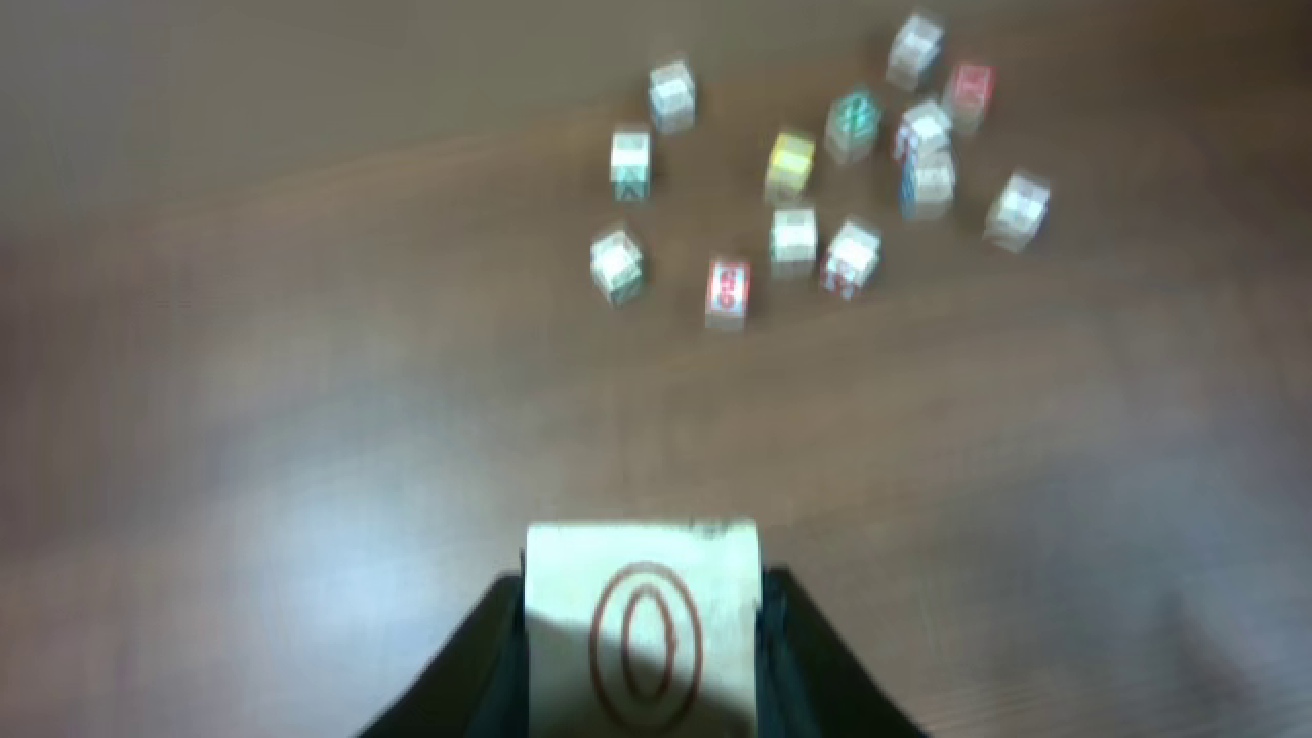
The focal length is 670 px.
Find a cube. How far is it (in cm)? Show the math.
Position in the image: (853, 249)
Opposite edges: (828, 248), (872, 270)
Span in pixels = sqrt((872 - 828)^2 + (270 - 248)^2) = 49 px
Physical span ≈ 3.6 cm
Depth = focal length * physical span / span in pixels = 670 * 3.6 / 49 = 49.2 cm
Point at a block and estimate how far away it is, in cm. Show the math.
Position in the image: (730, 273)
Opposite edges: (724, 329), (731, 262)
Span in pixels = sqrt((731 - 724)^2 + (329 - 262)^2) = 67 px
Physical span ≈ 5.2 cm
Depth = focal length * physical span / span in pixels = 670 * 5.2 / 67 = 52.0 cm
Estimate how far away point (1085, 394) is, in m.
0.481
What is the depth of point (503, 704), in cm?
7.0
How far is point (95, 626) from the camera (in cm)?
46.1
